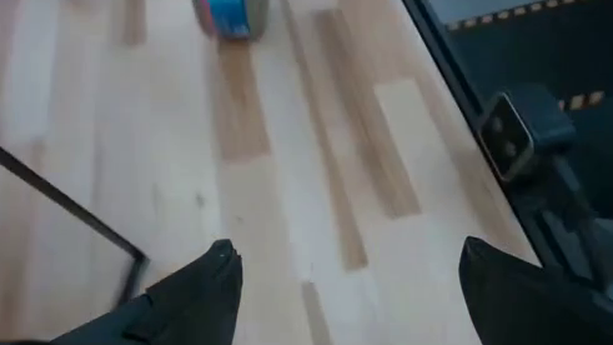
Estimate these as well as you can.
Query: Which is the more faraway one, point (250, 299) or point (15, 211)?
Result: point (15, 211)
Query: Camera distance of point (368, 33)? (Unit: inches)
Result: 13.7
Query: Compute the depth of point (117, 244) in camera coordinates. (Unit: inches)
Result: 9.5
Query: What's the camera depth reading for point (245, 149)? (Unit: inches)
Result: 11.8
Query: So is point (517, 10) further from the camera than 80in, would you say?
Result: no
Query: What is the distance between point (377, 146) and point (245, 149), measured point to point? (Unit: inches)
Result: 3.8
Query: Tell me how far into the scene point (377, 146) sits, measured from the camera. (Unit: inches)
Result: 11.3
